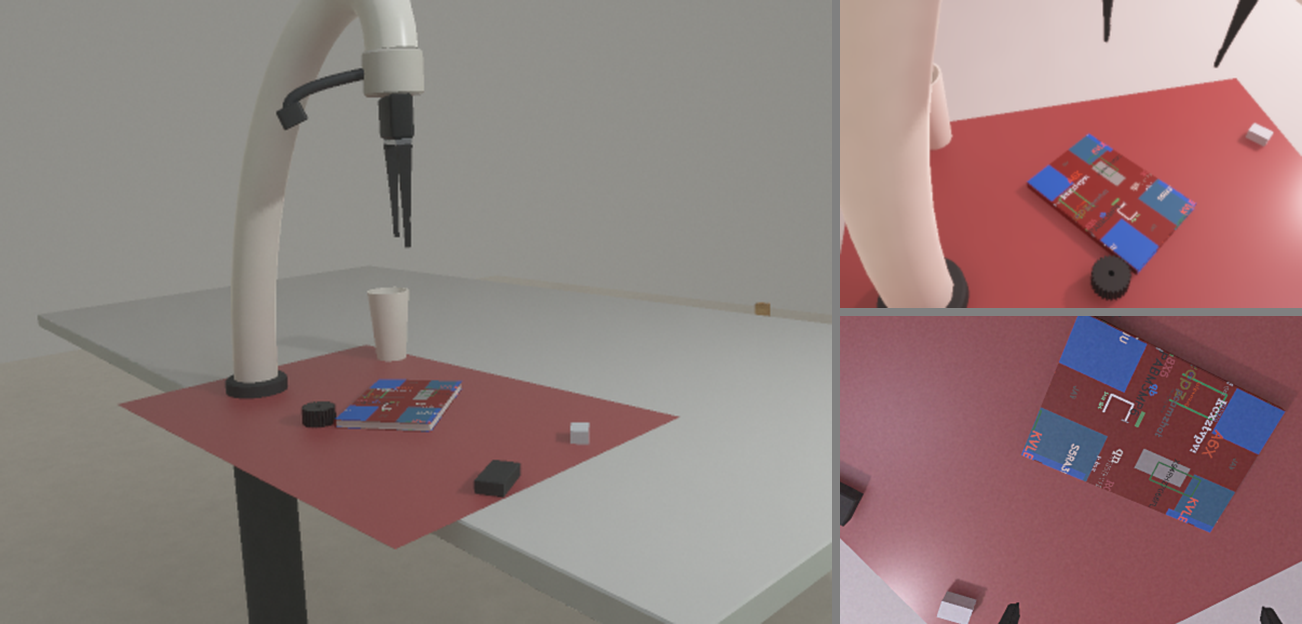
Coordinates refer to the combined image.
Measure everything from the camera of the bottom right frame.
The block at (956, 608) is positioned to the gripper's left.
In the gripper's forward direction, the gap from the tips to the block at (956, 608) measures 0.20 m.
